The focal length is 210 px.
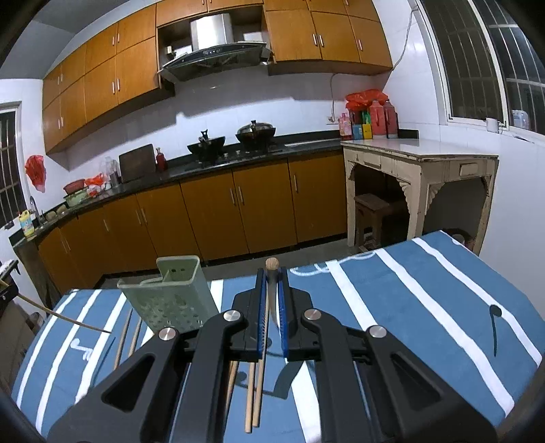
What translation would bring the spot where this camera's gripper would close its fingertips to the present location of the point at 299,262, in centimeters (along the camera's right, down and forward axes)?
(19.9, 27.2, 140.2)

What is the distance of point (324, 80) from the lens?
1.690m

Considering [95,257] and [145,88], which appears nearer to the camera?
[145,88]

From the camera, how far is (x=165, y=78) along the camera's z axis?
131.4 cm

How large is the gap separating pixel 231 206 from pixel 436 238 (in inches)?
50.09

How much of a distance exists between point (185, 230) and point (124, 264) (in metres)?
0.776

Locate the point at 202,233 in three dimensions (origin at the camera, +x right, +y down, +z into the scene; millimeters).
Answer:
(-531, 97, 1534)

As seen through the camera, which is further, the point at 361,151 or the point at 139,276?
the point at 139,276

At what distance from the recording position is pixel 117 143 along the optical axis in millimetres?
1658

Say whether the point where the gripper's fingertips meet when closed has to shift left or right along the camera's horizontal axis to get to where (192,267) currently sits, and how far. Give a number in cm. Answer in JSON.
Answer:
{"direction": "left", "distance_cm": 12.1}

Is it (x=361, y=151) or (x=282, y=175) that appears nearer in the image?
(x=361, y=151)

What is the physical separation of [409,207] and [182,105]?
1975 mm

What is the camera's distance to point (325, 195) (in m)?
1.526

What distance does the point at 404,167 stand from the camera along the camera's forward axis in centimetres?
74.5

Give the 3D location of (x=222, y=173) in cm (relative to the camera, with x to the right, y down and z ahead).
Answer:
(-33.8, -32.2, 137.4)

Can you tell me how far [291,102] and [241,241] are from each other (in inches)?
53.28

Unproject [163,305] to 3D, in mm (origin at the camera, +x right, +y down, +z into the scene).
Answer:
(-158, 122, 259)

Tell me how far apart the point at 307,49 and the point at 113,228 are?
7.103 ft

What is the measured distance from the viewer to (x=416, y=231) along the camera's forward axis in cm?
75.6

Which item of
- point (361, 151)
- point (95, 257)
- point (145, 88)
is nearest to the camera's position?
point (361, 151)

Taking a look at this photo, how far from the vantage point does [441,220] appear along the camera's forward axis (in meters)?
1.237

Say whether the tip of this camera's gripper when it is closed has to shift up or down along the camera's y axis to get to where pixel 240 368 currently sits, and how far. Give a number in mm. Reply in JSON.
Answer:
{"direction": "down", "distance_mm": 185}

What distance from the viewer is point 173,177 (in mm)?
1338

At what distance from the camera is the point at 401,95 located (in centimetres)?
141.3

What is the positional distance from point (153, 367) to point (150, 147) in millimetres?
2161

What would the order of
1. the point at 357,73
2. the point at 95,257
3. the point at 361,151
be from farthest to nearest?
the point at 357,73 > the point at 95,257 > the point at 361,151

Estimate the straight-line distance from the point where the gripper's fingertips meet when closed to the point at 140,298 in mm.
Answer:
245
